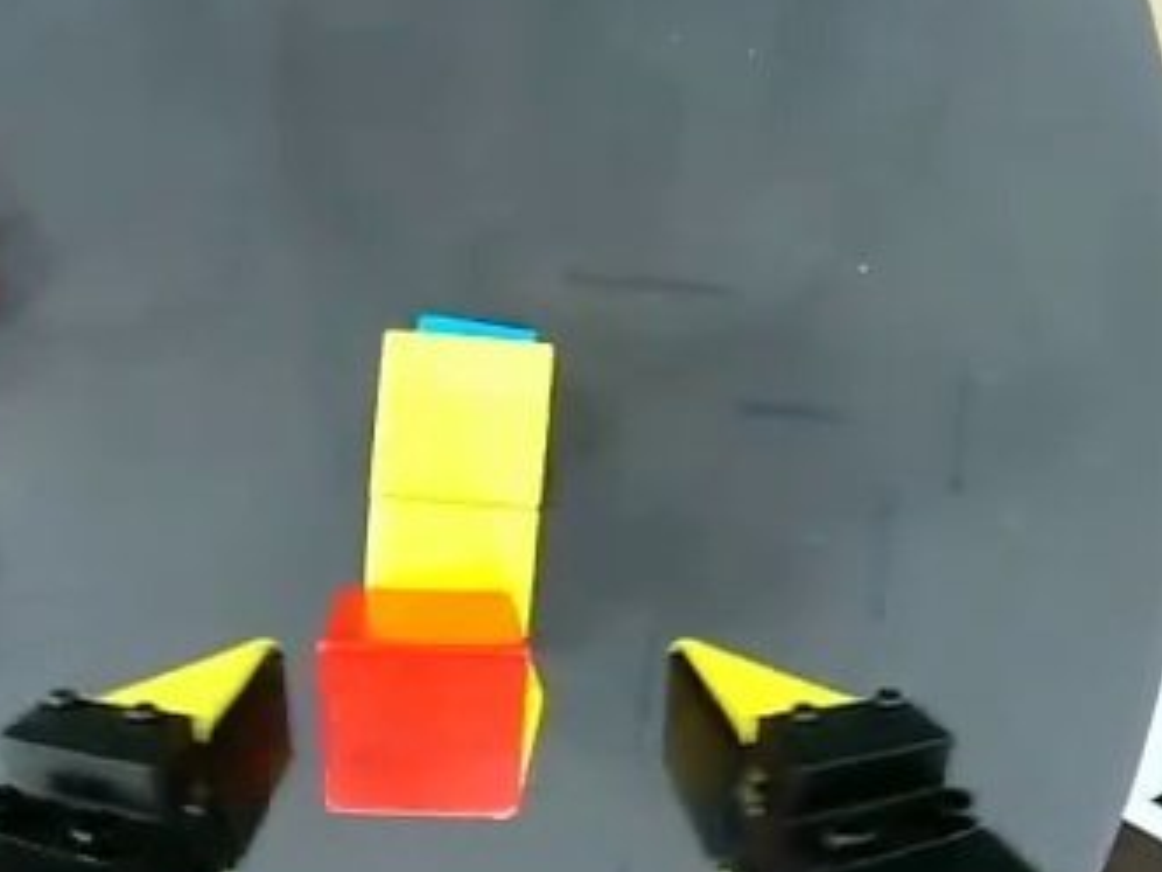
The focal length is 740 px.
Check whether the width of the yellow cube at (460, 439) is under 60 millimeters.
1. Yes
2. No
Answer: 1
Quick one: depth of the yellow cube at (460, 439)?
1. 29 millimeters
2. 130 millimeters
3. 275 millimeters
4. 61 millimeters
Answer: 2
